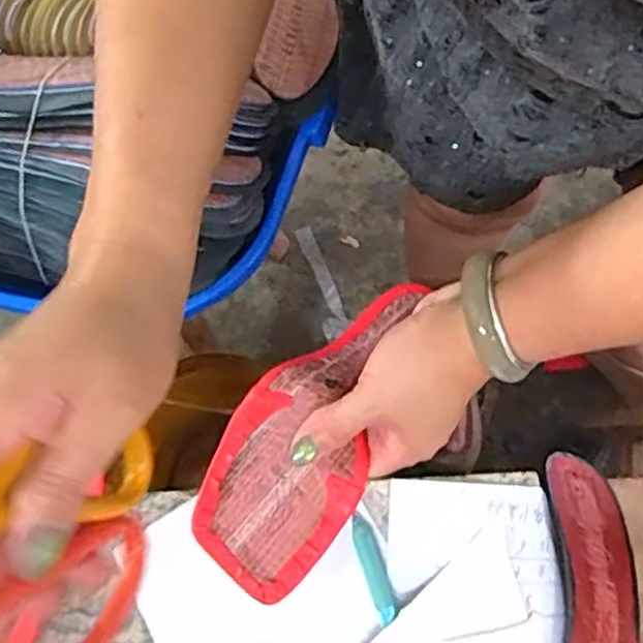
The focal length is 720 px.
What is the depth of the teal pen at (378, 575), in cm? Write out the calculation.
Edge pixels: (356, 512), (390, 623)
True span across the line of sight ≈ 6.2 cm
Span in pixels = √((390 − 356)² + (623 − 512)²) = 116 px
Distance from the camera = focal length × true span ÷ span in pixels = 720 × 6.2 ÷ 116 = 38.5 cm
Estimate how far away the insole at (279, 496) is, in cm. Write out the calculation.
Edge pixels: (412, 283), (254, 600)
True span across the line of sight ≈ 21.5 cm
Span in pixels = √((412 − 254)² + (600 − 283)²) = 354 px
Distance from the camera = focal length × true span ÷ span in pixels = 720 × 21.5 ÷ 354 = 43.7 cm
